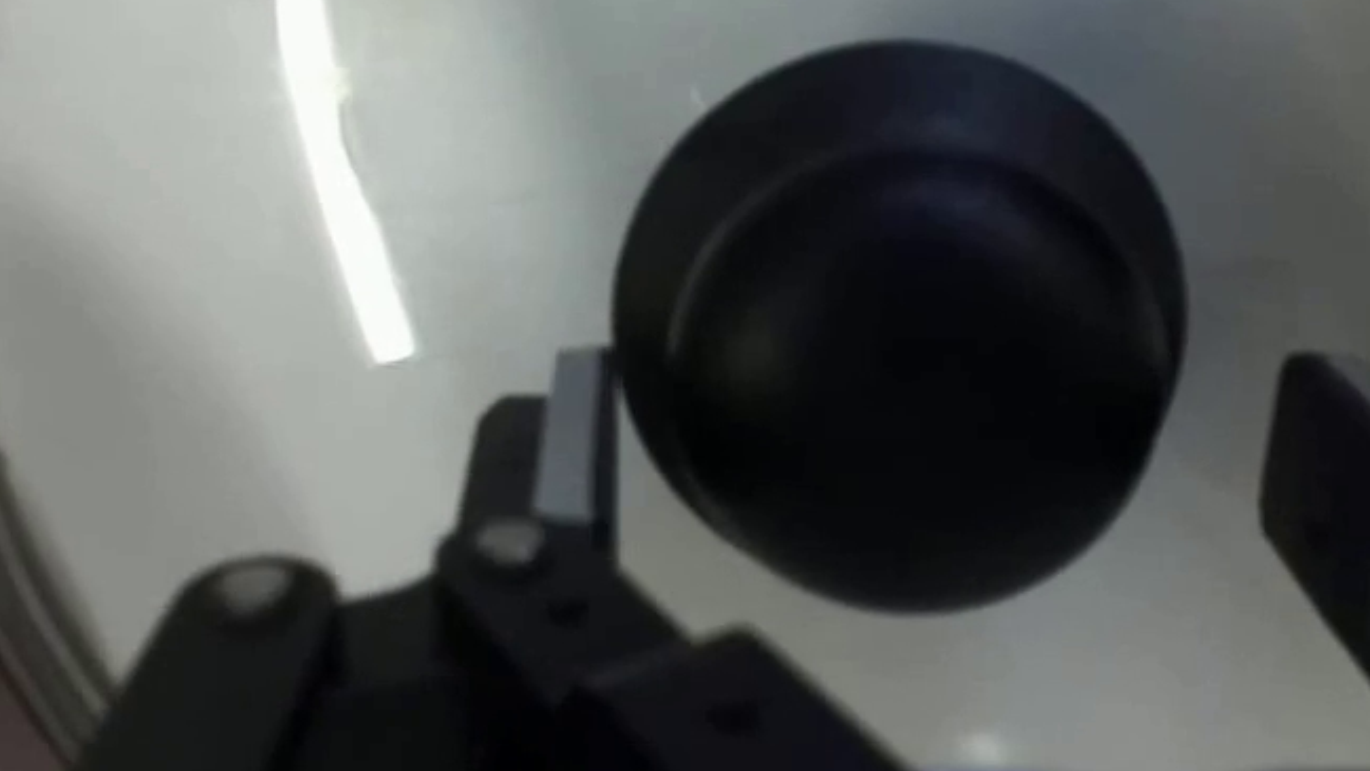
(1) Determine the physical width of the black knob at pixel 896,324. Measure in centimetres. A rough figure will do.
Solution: 6
